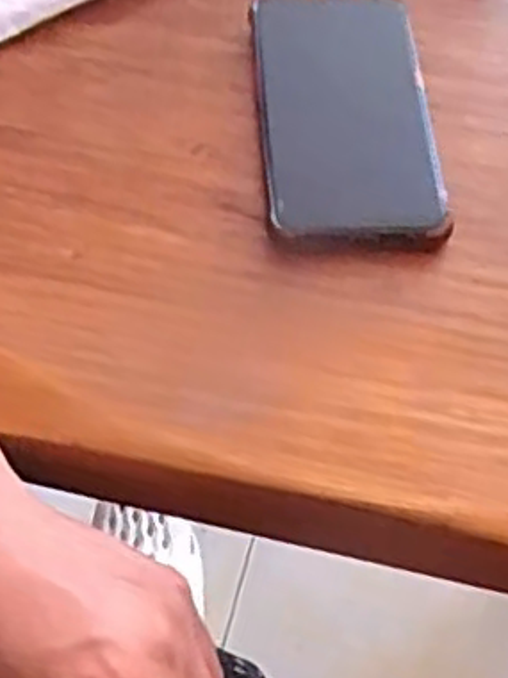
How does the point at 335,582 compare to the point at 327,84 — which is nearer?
the point at 327,84

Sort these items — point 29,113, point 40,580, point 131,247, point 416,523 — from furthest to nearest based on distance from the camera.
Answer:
point 29,113 → point 131,247 → point 416,523 → point 40,580

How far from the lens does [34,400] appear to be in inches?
15.87

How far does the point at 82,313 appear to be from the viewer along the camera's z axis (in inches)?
16.78

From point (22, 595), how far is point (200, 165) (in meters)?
0.227

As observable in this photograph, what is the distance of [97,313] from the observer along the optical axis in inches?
16.79

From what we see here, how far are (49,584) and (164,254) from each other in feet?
0.546

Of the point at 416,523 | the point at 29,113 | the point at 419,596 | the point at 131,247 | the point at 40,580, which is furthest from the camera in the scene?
the point at 419,596

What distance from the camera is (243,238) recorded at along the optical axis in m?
0.452

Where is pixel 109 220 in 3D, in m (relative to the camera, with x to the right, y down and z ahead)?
(-0.062, -0.051, 0.456)

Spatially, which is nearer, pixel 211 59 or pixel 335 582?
pixel 211 59

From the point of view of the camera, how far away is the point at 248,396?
0.403 metres

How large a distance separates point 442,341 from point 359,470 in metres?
0.071

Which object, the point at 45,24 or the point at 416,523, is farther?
the point at 45,24

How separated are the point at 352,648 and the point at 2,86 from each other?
0.794 metres

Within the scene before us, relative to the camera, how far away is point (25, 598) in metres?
0.323

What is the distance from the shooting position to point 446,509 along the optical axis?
37.2cm

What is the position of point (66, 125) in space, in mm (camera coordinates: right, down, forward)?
(-86, -97, 490)

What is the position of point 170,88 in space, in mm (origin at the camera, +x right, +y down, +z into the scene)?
(-40, -119, 509)

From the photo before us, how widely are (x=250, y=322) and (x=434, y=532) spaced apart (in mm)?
114

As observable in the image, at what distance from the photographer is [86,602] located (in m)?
0.328

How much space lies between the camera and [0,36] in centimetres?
51.8

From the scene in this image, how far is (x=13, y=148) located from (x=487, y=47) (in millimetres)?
238
